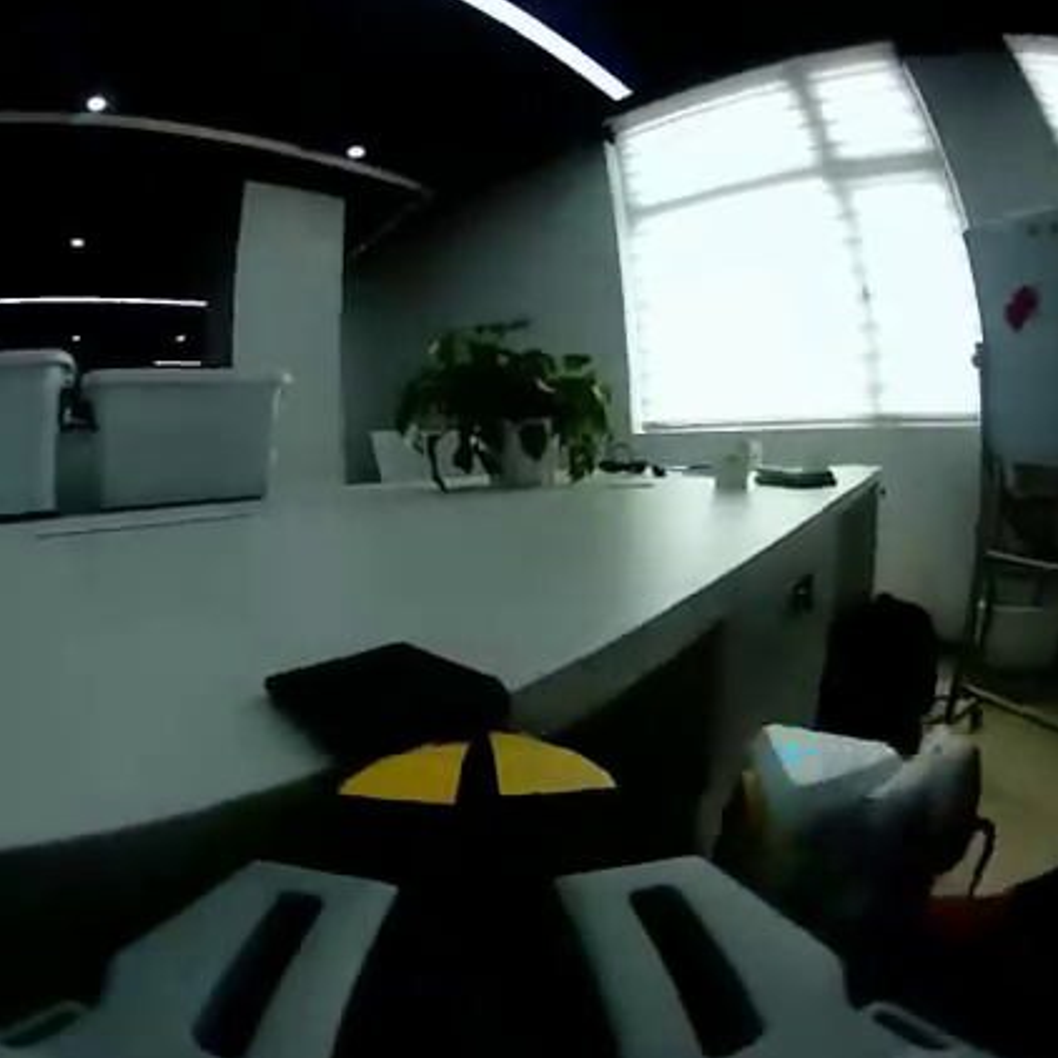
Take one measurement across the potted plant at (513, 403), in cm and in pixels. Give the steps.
True size ≈ 40.6 cm
Edges: (399, 406), (607, 401)
Apparent size = sqrt((607 - 399)^2 + (406 - 401)^2) = 208 px
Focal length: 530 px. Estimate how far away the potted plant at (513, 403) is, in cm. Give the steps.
Distance from the camera = focal length * true size / apparent size = 530 * 40.6 / 208 = 103.5 cm
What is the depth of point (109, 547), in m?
0.40
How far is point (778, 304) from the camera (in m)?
2.07
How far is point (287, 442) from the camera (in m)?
3.26
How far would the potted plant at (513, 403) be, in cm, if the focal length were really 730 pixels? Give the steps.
Distance from the camera = focal length * true size / apparent size = 730 * 40.6 / 208 = 142.5 cm
